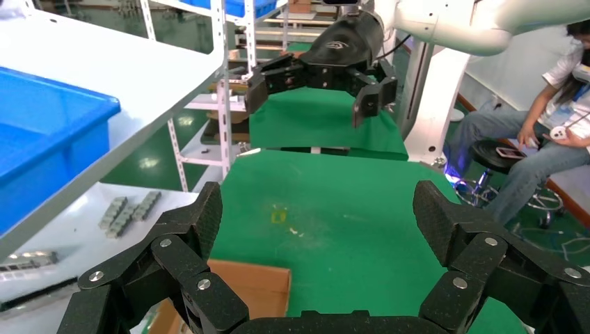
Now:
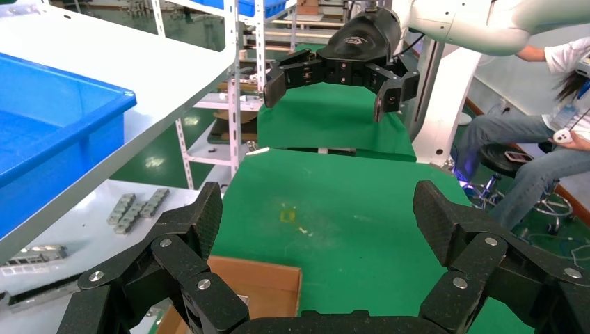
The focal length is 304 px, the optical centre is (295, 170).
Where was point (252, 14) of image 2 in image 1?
[242, 15]
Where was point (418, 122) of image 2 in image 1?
[410, 120]
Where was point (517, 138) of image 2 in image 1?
[509, 133]
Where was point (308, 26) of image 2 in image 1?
[301, 25]
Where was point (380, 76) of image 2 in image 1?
[360, 82]
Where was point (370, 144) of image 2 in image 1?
[363, 143]
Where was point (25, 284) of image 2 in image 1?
[16, 291]
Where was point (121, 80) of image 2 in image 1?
[105, 85]
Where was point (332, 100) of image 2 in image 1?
[324, 99]
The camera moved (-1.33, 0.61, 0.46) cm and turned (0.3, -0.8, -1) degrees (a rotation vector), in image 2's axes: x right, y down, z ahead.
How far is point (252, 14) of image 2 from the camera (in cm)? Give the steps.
Match in image 1: (242, 15)
Lens distortion: small
Corrected for the turn = (242, 15) rotated by (-0.3, 0.8, 1) degrees = (249, 16)
Disparity in x = 249 - 252 = -3 px, too small to triangulate
Depth by eye ~ 123.5 cm
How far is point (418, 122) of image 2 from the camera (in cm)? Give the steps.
Match in image 1: (410, 120)
Lens distortion: small
Corrected for the turn = (410, 120) rotated by (-0.3, 0.8, 1) degrees = (416, 123)
Disparity in x = 416 - 418 = -2 px, too small to triangulate
Depth by eye ~ 187.5 cm
